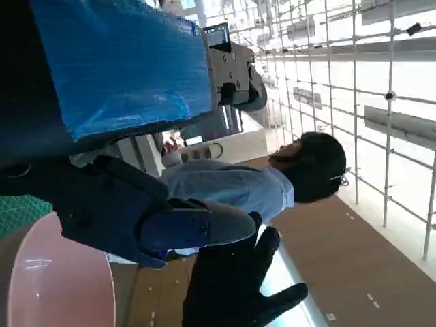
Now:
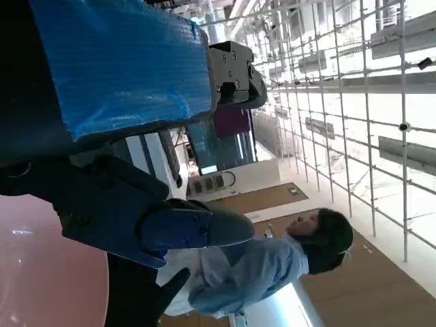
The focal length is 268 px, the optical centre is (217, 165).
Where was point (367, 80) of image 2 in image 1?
[356, 47]
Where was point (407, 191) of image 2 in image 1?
[390, 160]
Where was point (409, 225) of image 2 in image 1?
[389, 192]
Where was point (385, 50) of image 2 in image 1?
[375, 15]
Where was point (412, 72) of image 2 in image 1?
[401, 39]
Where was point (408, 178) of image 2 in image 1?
[391, 147]
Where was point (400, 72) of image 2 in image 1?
[389, 39]
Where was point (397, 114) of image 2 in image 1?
[384, 83]
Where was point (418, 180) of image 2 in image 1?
[401, 149]
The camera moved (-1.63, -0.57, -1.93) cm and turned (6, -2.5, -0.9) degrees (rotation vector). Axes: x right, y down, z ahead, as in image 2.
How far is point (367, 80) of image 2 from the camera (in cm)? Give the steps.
In image 1: (356, 47)
Lens distortion: small
Without the rotation = (356, 47) rotated by (-6, 2.5, 0.9) degrees = (367, 79)
Shift in y = 79 - 80 = -1 px, too small to triangulate
Depth ≈ 304.6 cm
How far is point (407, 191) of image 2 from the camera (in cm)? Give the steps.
In image 1: (390, 160)
Lens distortion: small
Without the rotation = (390, 160) rotated by (-6, 2.5, 0.9) degrees = (408, 191)
Shift in x = 408 - 407 = 1 px, too small to triangulate
Depth ≈ 286.2 cm
